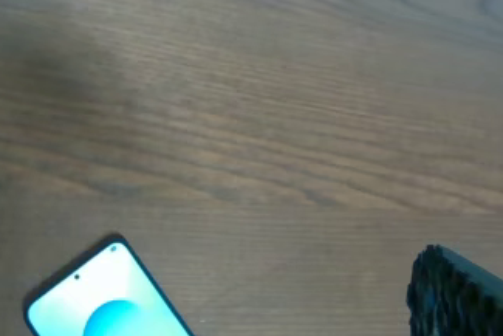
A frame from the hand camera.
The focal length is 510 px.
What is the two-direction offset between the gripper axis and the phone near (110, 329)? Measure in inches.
1.9 left / 7.4 down
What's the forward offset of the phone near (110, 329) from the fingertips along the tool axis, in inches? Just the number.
5.5
